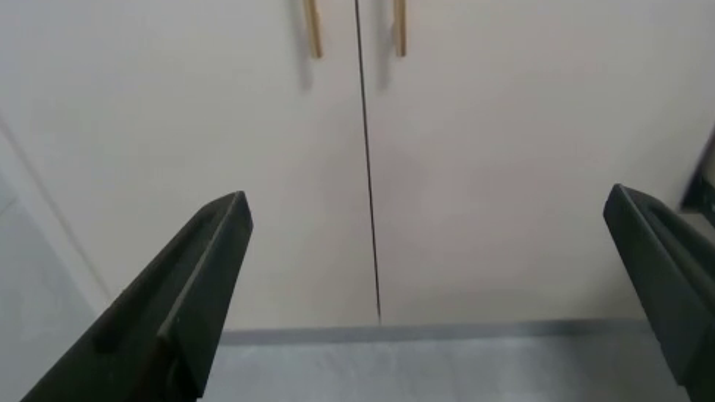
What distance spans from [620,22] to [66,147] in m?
0.618

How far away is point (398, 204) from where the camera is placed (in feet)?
2.035

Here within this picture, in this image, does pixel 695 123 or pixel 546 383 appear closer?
pixel 695 123

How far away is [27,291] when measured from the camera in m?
0.621

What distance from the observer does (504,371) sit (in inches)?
32.13

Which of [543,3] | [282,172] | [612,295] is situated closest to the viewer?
[543,3]

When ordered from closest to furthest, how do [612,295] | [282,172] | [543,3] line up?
[543,3] → [282,172] → [612,295]

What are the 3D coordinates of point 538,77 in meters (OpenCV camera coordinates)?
(0.196, -0.134, 0.506)

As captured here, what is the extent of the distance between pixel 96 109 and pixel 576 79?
1.715ft

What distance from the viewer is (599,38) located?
0.478 m

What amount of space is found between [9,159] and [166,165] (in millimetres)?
176

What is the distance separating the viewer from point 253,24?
0.480 m

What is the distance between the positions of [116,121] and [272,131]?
17.0 centimetres

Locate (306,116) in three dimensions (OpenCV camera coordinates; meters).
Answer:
(-0.057, -0.094, 0.543)

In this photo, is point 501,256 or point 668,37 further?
point 501,256

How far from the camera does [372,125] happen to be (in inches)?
21.59

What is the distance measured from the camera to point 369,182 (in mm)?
600

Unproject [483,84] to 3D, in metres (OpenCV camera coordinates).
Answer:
(0.137, -0.127, 0.513)

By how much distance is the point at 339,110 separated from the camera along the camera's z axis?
0.537m

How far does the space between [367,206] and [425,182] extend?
0.082 metres

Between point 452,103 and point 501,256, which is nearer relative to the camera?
point 452,103

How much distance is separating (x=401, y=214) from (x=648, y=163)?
1.049ft

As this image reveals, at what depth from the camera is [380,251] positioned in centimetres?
67.5
